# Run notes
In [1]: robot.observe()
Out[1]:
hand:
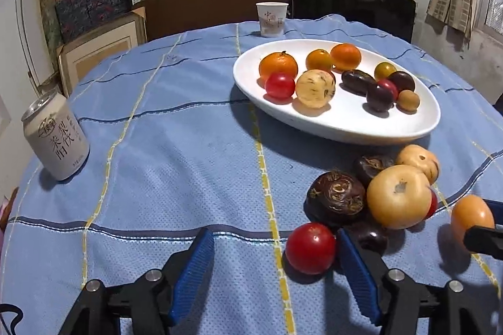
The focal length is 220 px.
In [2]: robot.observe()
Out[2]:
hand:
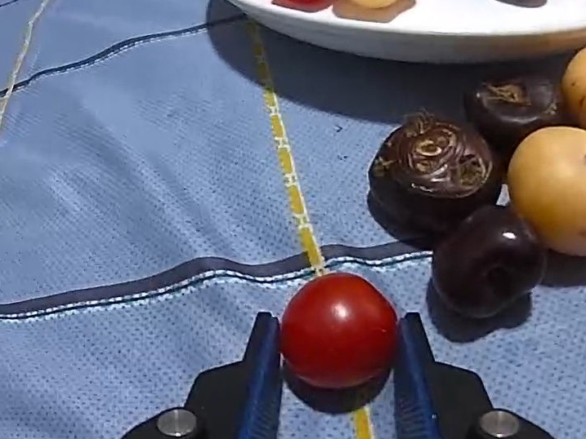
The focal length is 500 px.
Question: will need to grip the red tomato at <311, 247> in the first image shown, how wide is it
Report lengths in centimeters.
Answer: Approx. 2.8cm.

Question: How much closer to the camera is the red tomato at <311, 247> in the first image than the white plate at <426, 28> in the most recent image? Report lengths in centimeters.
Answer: 5.7cm.

